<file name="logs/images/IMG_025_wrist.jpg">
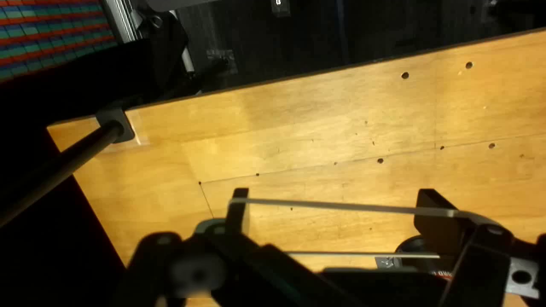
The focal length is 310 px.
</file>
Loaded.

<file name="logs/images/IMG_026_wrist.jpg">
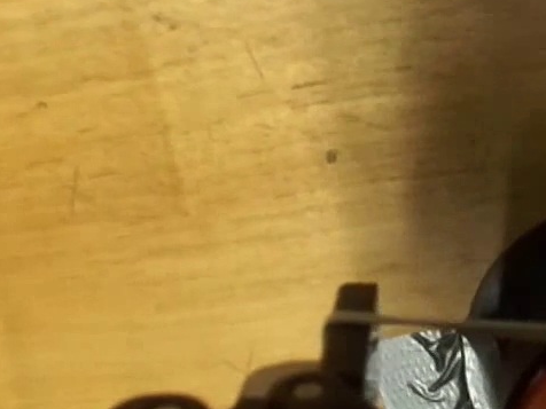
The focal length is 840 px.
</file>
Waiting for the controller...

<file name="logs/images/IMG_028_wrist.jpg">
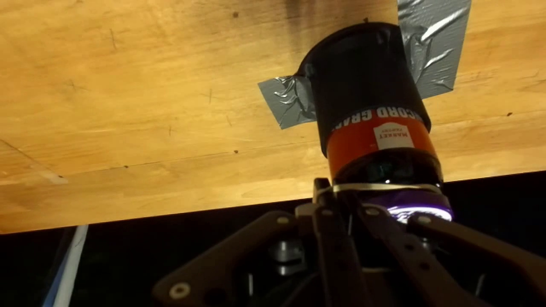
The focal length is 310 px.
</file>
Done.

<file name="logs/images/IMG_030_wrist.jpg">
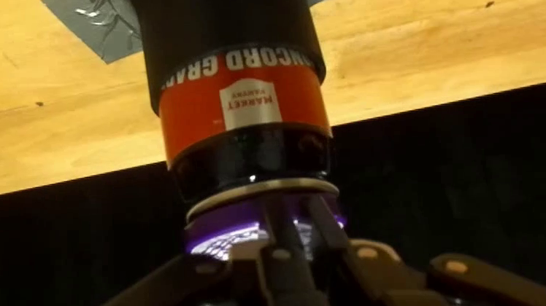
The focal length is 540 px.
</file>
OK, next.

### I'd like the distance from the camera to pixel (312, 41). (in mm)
238 mm.

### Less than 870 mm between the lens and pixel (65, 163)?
Yes.

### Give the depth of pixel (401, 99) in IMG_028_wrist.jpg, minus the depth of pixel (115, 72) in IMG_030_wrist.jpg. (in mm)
-121 mm.

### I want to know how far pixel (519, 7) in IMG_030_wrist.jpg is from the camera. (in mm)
374 mm.

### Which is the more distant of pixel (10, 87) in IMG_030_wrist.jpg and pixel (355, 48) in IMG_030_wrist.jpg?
Pixel (355, 48) in IMG_030_wrist.jpg.

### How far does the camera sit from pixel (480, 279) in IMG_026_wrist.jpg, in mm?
270 mm.

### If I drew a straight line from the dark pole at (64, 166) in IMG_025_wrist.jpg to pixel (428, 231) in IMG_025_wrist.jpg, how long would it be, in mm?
417 mm.

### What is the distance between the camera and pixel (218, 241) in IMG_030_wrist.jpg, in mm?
194 mm.

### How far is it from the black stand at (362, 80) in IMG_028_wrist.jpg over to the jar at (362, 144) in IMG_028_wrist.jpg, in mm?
51 mm.

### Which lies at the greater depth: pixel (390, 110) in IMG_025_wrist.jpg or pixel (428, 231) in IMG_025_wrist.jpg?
Pixel (390, 110) in IMG_025_wrist.jpg.

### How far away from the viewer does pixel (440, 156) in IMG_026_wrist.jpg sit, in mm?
264 mm.

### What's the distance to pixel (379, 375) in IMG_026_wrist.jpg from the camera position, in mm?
287 mm.

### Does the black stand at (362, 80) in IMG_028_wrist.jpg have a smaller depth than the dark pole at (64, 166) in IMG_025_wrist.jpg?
Yes.

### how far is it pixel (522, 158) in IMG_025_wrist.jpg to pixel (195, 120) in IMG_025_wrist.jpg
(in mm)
498 mm.

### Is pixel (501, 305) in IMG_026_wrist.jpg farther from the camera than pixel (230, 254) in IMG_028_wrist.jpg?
Yes.

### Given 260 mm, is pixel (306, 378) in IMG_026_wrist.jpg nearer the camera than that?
Yes.

